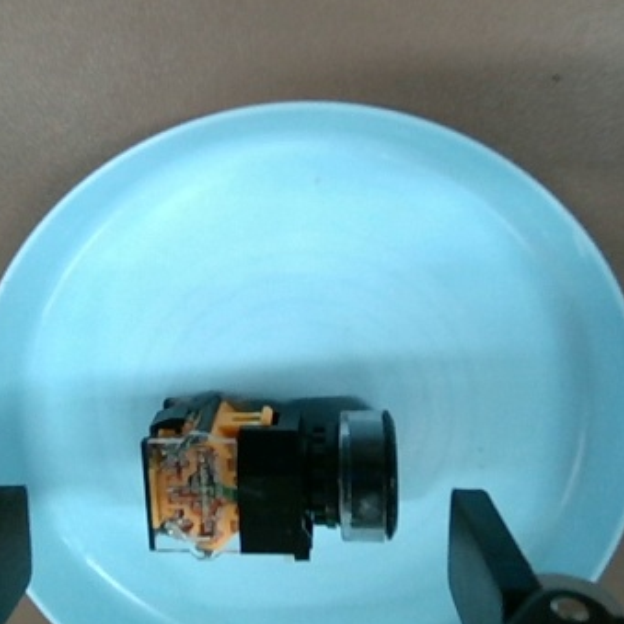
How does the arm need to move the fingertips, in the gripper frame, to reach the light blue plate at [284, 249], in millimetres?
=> 10 millimetres right, 61 millimetres up, 40 millimetres forward
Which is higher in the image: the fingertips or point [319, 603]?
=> the fingertips
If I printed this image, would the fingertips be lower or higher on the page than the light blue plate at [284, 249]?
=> lower
